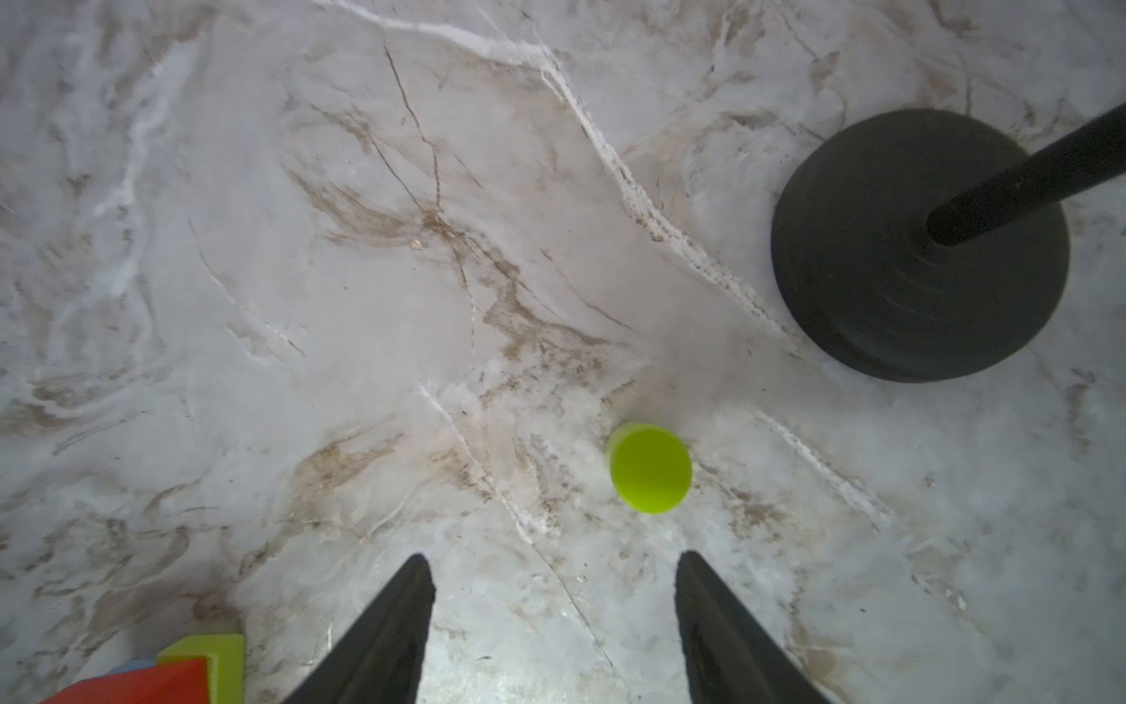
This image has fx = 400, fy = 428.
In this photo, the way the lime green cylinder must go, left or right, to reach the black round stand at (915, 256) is right.
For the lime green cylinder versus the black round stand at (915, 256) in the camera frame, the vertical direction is down.
